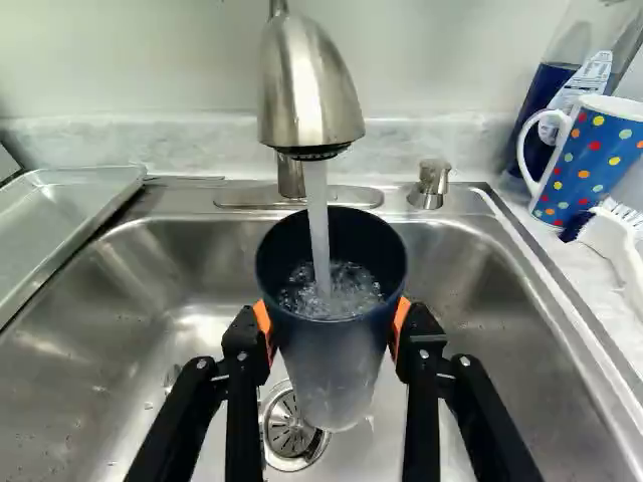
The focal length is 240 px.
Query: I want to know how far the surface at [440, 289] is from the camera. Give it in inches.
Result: 15.2
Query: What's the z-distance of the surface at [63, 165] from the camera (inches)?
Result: 16.5
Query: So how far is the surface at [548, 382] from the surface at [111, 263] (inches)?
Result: 21.0
